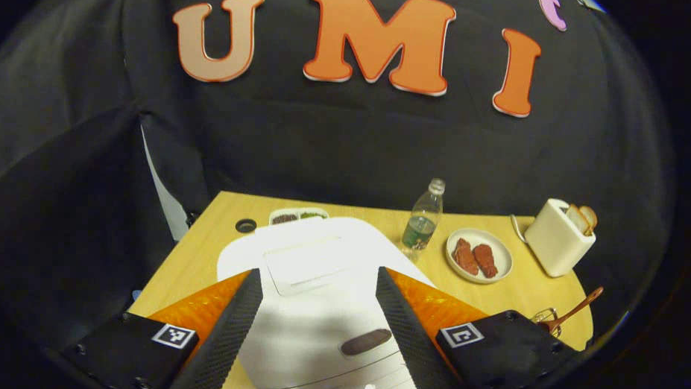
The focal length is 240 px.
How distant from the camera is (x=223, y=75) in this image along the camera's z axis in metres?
0.512

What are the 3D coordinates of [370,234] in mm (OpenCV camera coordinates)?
(34, 61, 318)

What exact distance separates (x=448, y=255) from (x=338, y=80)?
1.781ft

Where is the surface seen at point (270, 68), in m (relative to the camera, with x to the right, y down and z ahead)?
(-0.179, -0.360, 0.497)

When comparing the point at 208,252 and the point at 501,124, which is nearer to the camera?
the point at 208,252

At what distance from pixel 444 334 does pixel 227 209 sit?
66.8 cm

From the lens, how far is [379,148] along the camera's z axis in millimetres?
628

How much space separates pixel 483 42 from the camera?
412 millimetres

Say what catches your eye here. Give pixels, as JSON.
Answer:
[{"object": "white rice cooker", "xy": [314, 326]}, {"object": "holder", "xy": [549, 317]}]

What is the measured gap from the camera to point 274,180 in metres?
0.723

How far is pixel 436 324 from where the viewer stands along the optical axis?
0.087m

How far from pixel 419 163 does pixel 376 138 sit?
15.0 centimetres

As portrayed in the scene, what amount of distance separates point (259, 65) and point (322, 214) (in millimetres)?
480

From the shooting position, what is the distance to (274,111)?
22.68 inches

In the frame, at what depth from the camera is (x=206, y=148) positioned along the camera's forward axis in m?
0.700

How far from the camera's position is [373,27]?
0.420 metres

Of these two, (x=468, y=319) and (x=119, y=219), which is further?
(x=119, y=219)
